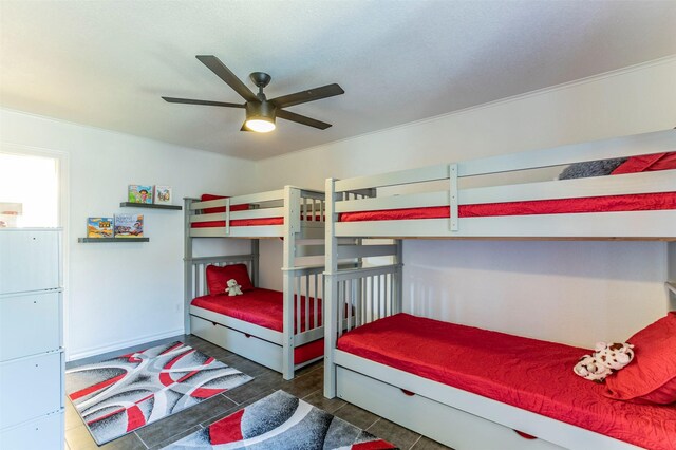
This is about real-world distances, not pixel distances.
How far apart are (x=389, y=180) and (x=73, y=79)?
245 centimetres

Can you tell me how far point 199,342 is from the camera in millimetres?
3789

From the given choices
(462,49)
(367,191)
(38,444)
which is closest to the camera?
(38,444)

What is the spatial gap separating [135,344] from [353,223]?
3.13 metres

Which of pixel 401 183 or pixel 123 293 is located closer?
pixel 401 183

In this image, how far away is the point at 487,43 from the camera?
1.92 m

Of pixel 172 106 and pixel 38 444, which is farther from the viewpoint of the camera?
pixel 172 106

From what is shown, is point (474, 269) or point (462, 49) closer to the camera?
point (462, 49)

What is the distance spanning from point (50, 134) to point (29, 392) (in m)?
2.76

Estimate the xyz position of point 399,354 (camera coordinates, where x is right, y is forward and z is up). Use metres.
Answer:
(0.41, 2.12, -0.86)

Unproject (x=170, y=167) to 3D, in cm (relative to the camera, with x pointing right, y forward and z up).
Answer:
(-213, 405, 73)

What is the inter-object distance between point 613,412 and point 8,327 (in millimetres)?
2779

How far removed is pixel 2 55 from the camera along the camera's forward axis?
6.64ft

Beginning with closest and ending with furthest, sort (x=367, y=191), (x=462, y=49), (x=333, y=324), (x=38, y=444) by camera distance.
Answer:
(x=38, y=444), (x=462, y=49), (x=333, y=324), (x=367, y=191)

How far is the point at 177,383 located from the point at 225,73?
2532mm

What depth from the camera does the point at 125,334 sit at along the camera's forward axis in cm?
365

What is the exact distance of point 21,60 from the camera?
209cm

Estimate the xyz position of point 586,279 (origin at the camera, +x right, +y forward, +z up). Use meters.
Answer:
(1.81, 2.31, -0.39)

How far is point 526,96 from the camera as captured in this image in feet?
8.51

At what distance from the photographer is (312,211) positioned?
3312 mm

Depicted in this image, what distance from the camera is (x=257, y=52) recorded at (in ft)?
6.55

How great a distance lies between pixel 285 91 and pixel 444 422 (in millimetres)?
2581

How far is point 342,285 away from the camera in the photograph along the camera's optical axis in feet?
8.95
